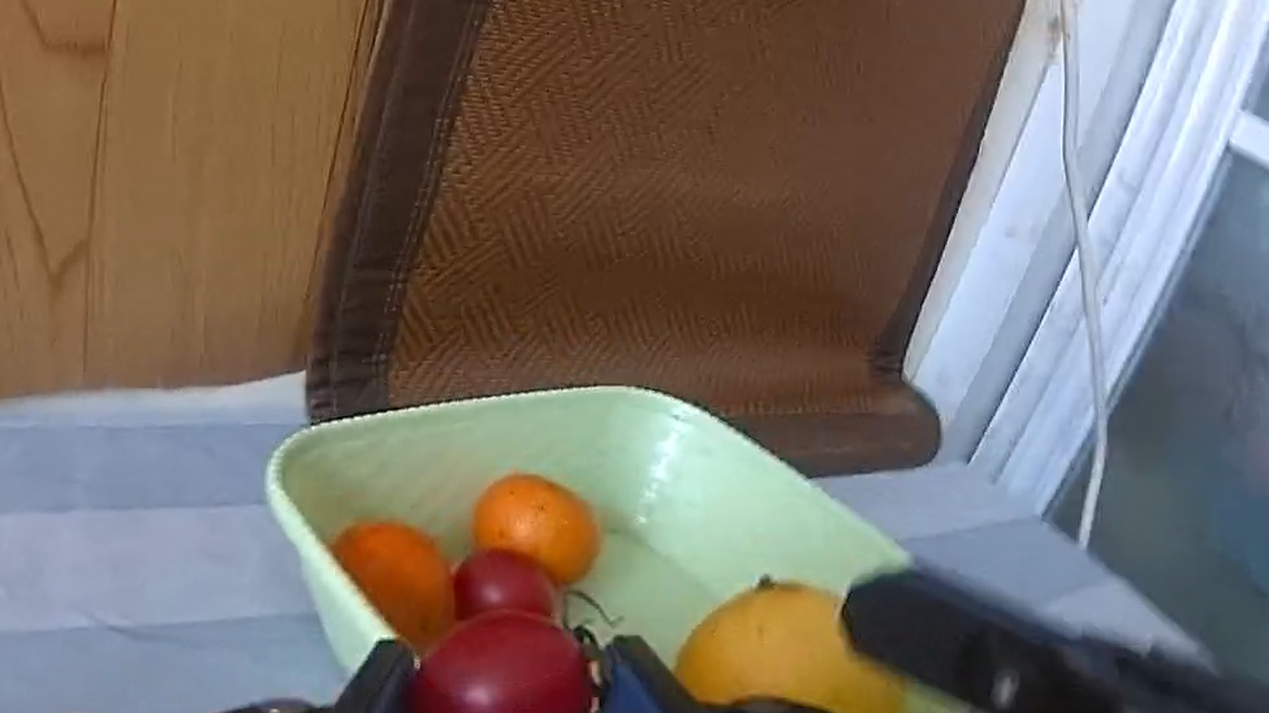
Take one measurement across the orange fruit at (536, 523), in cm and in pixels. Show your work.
Physical span ≈ 4.0 cm
Edge pixels: (479, 498), (598, 551)
Span in pixels = sqrt((598 - 479)^2 + (551 - 498)^2) = 130 px
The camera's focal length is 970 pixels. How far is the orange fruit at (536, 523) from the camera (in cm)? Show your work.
Distance = focal length * physical span / span in pixels = 970 * 4.0 / 130 = 29.8 cm
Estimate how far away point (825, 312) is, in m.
0.52
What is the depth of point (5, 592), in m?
0.26
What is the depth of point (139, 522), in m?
0.30
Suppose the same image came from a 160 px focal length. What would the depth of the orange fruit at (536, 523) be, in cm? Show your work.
Distance = focal length * physical span / span in pixels = 160 * 4.0 / 130 = 4.9 cm
